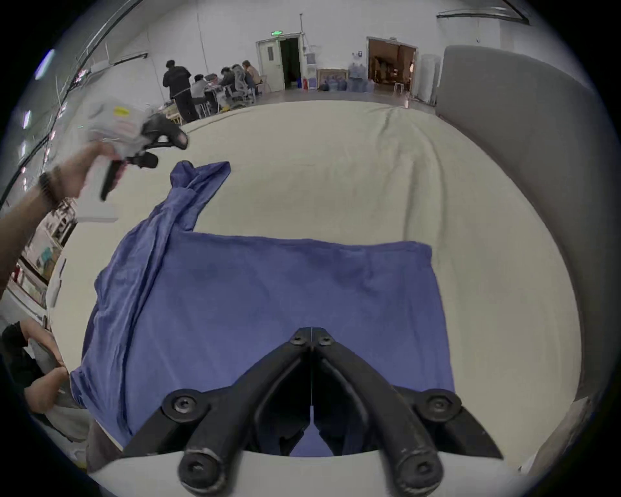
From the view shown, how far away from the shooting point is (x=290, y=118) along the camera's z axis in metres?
0.568

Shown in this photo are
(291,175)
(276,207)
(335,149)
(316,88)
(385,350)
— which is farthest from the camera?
(316,88)

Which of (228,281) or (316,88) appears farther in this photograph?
(316,88)

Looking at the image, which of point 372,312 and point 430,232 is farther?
point 430,232

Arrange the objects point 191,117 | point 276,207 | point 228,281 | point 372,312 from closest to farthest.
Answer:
point 372,312 < point 228,281 < point 276,207 < point 191,117

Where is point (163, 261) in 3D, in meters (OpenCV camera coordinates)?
(-0.224, 0.019, 0.221)

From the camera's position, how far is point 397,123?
52.0cm

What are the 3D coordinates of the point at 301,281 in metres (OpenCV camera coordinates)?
(-0.009, 0.034, 0.193)

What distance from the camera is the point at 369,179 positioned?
0.297 meters

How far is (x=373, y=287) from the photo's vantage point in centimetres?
18.1

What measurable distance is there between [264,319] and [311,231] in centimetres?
12.2

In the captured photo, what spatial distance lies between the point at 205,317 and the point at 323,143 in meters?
0.428

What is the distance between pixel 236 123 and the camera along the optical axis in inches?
24.36

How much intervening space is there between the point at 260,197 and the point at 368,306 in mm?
229

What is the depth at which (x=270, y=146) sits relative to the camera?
413mm

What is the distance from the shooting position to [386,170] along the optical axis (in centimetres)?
31.6

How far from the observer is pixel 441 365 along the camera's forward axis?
0.125 meters

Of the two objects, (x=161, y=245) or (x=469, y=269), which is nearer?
(x=469, y=269)

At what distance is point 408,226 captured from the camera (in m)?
0.231

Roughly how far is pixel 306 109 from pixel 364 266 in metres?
0.782

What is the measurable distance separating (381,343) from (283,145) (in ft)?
1.473

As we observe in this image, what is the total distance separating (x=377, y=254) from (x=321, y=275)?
0.229 feet

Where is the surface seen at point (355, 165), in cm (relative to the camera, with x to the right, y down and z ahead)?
(8.8, -16.1, 32.7)
